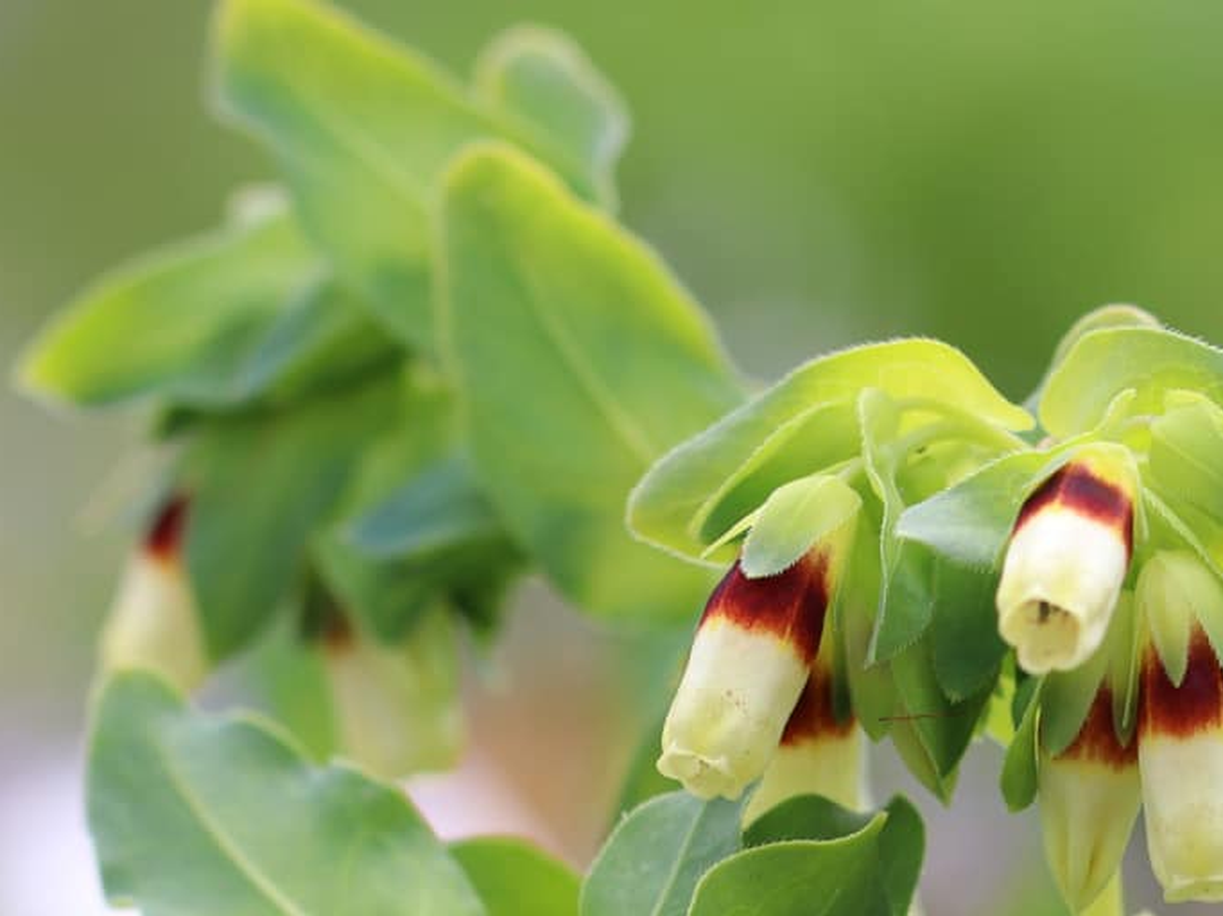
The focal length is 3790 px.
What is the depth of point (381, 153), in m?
0.33
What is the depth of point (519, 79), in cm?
34.7
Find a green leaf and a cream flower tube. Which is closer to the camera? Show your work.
Green leaf: at (569, 370), depth ~ 31.8 cm
Cream flower tube: at (1200, 778), depth ~ 25.5 cm
Compare the depths: 25.5 < 31.8
Answer: cream flower tube
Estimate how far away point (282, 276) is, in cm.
34.9
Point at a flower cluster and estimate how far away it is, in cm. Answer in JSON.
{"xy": [1003, 590], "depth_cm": 24.6}
